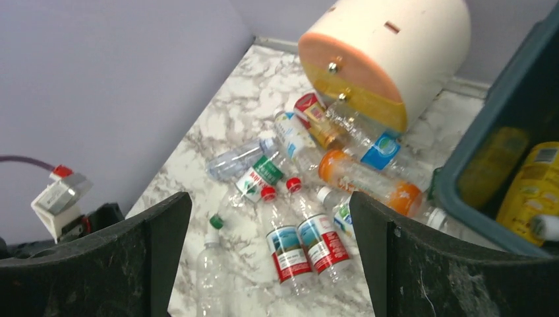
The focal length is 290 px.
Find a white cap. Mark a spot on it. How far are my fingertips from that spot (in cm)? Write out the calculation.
Where the fingertips would meet: at (268, 195), depth ≈ 14.9 cm
White cap: at (544, 224), depth ≈ 34.1 cm
Forward = object depth − fingertip depth = 34.1 − 14.9 = 19.2 cm
Right of the fingertips ≈ 32.3 cm
Down from the fingertips ≈ 5.8 cm
Distance = √(forward² + right² + down²) = √(19.2² + 32.3² + 5.8²) = 38.0 cm
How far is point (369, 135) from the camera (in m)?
0.51
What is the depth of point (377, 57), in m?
0.38
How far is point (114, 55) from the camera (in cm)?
67.7
